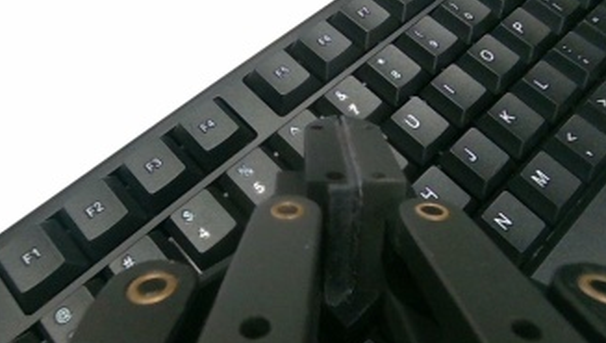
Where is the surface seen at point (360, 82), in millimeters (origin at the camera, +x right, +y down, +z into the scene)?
(18, -27, 125)

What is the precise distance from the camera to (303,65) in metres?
0.13

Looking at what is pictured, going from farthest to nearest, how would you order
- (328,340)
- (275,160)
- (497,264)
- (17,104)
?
1. (17,104)
2. (275,160)
3. (328,340)
4. (497,264)

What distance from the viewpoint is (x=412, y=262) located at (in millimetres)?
69

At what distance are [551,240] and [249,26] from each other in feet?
0.43

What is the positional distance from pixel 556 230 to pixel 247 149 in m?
0.09

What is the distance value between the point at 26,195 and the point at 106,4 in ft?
0.28

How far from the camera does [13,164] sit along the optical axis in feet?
0.44

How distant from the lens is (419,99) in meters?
0.12

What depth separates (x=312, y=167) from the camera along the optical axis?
0.276 feet

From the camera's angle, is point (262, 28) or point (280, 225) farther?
point (262, 28)

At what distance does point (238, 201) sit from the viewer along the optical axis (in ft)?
0.36

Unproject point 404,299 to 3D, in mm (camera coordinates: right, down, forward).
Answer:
(19, 24, 75)

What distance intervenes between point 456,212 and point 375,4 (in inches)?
3.60

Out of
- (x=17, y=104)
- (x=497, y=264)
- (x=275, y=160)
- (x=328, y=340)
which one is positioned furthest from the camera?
(x=17, y=104)

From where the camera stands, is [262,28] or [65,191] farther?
[262,28]

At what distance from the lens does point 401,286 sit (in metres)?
0.08

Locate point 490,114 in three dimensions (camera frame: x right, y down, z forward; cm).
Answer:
(5.7, -1.7, 12.2)

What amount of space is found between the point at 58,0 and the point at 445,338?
18.9 cm

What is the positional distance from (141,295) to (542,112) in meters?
0.12

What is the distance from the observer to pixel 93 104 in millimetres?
146

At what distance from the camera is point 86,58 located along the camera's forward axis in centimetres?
15.5
